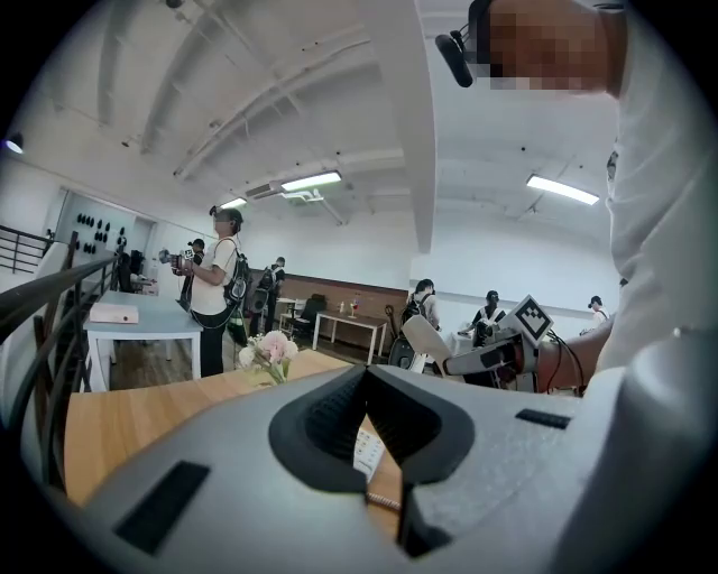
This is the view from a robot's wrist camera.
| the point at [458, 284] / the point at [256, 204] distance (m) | 5.43 |
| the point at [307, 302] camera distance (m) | 3.79 |
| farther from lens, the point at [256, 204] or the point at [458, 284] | point at [256, 204] |
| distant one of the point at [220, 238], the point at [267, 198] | point at [267, 198] |
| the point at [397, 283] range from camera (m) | 3.37 |
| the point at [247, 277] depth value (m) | 1.30 |
